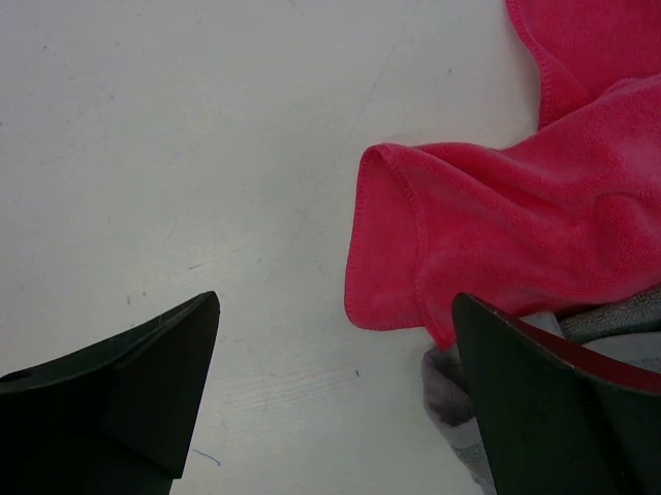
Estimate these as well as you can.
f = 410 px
Would cropping away the right half of this picture keep the part of the pink towel at <540, 224> in view?
No
Were the grey towel at <621, 330> exchanged with an item placed at the very middle of the picture, in which direction, right or left, would the item be carried?
Right
